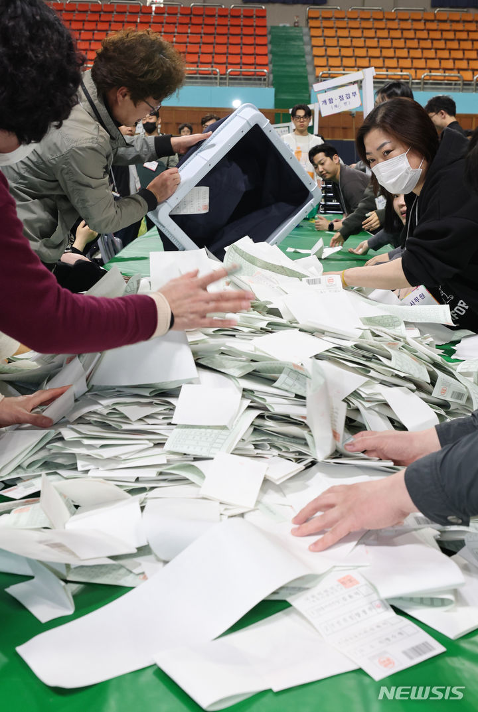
From this vantage point, how far off is the white ballot box at x=237, y=188? Use a full sentence.
=> From where the picture was taken, the white ballot box at x=237, y=188 is about 2.92 meters away.
Give your best guess for how wide the white ballot box at x=237, y=188 is. Use a full sentence.
=> The physical width of the white ballot box at x=237, y=188 comes out to 0.50 meters.
